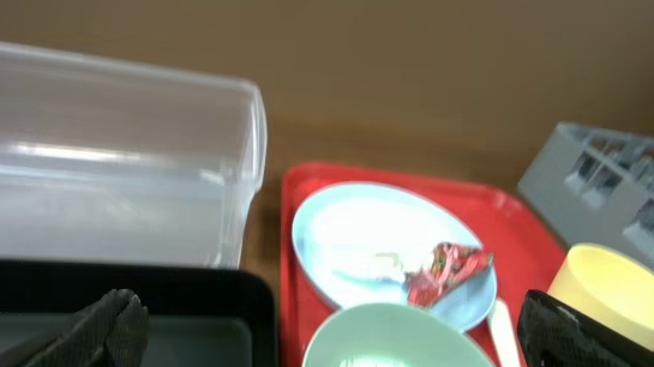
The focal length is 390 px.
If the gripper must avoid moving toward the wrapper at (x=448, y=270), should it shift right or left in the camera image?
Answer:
left
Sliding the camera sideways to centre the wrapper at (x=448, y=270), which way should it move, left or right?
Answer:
right
